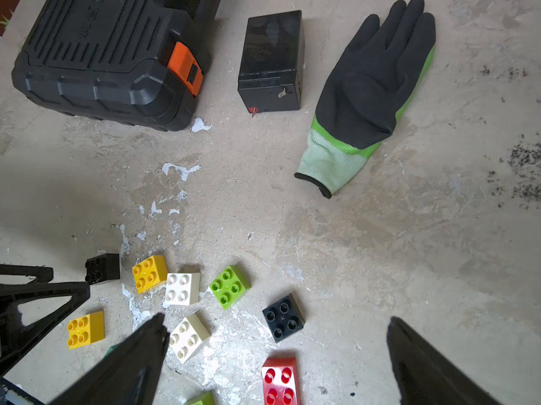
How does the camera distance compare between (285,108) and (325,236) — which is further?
(285,108)

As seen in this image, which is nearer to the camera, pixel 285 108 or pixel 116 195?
pixel 285 108

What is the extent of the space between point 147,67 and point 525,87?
41.5cm

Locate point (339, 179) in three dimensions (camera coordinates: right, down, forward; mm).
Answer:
(76, -24, 250)

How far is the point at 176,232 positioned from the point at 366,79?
28.8 centimetres

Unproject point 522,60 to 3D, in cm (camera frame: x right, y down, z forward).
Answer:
(27.6, -14.5, 24.6)

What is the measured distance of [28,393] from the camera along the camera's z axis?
302 millimetres

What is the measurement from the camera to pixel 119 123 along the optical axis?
1.204ft

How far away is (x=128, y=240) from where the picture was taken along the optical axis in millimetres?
315

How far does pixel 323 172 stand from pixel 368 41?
16.6cm

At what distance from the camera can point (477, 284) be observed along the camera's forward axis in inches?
8.41

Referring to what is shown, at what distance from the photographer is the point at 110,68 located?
280mm

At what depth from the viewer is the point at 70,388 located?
6.2 centimetres

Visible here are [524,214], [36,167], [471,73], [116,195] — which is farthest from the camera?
[36,167]

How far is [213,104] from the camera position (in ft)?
1.083

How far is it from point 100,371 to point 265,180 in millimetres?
234

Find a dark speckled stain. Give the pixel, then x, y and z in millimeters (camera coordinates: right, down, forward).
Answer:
[539,175], at (263, -25, 220)

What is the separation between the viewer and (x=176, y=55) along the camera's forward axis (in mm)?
279
